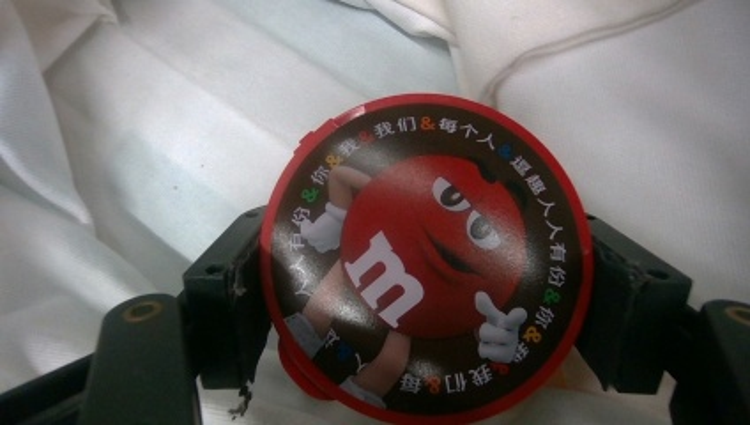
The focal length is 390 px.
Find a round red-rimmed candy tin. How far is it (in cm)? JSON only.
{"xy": [425, 257], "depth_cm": 7.6}
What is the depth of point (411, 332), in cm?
7.4
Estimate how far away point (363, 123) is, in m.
0.079
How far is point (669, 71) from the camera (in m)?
0.101
